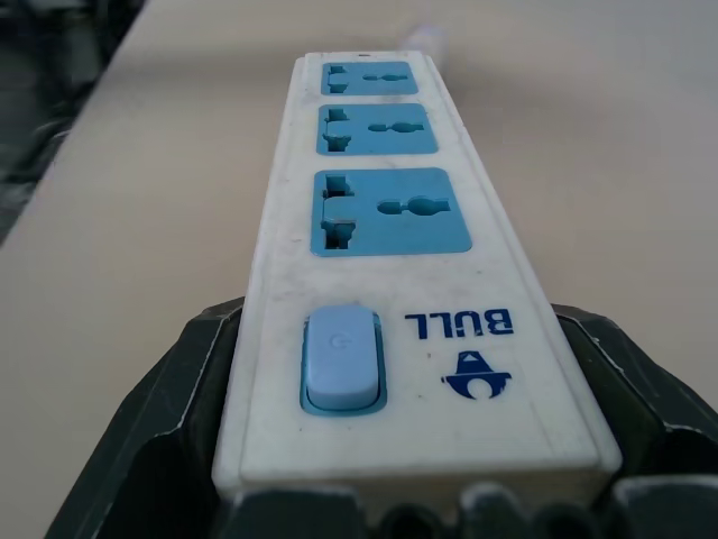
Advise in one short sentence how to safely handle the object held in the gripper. Hold it by its outer casing and keep metal and liquids away from the sockets.
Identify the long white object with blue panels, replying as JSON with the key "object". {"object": "power strip"}
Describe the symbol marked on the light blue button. a faint power symbol
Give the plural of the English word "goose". geese
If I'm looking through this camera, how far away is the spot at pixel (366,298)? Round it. 8 cm
